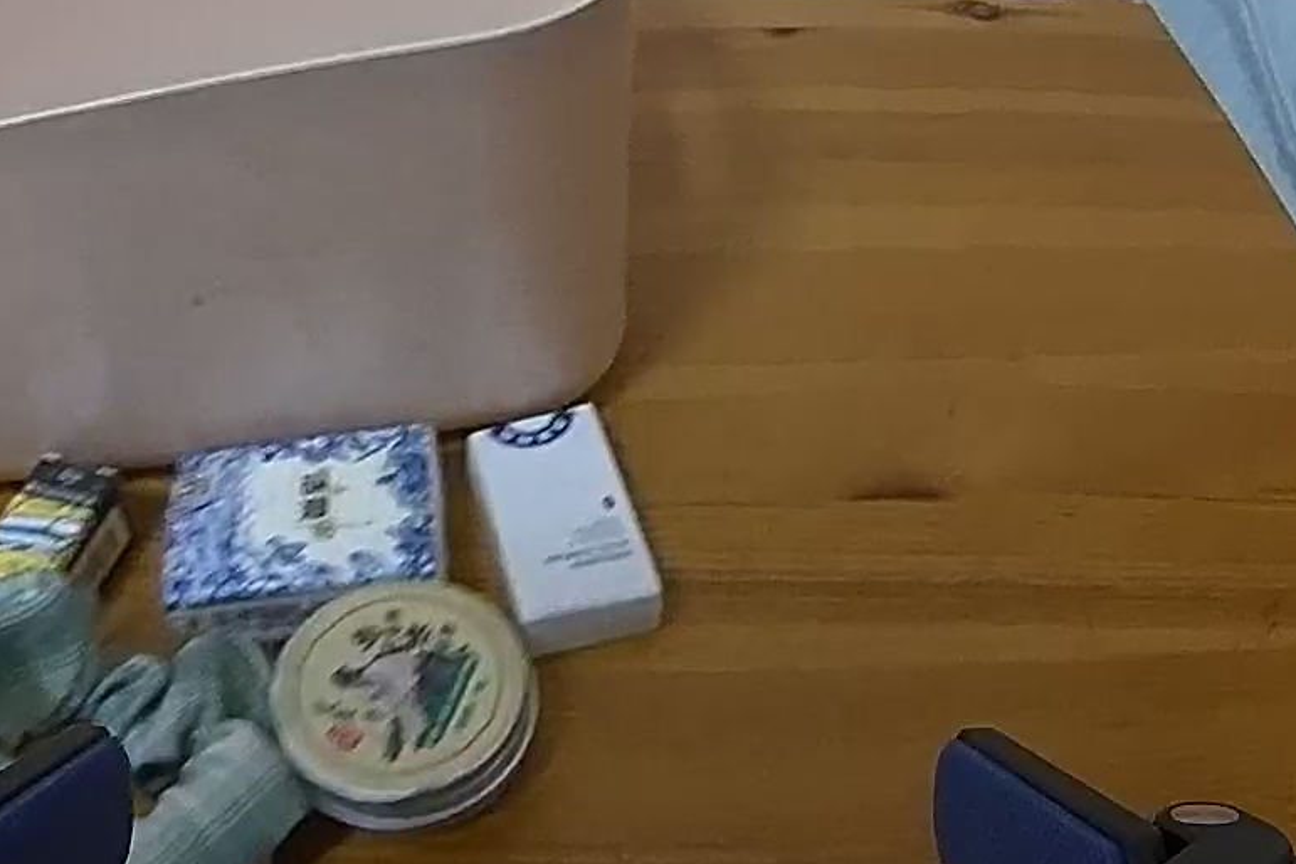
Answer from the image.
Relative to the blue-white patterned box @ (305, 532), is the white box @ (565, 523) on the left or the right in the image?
right
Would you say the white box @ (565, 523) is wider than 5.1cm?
no
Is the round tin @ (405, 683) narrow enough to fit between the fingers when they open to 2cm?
no
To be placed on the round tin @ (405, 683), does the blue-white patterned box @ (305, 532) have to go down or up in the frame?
down
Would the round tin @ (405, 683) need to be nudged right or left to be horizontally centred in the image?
right
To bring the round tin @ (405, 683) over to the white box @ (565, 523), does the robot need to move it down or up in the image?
up
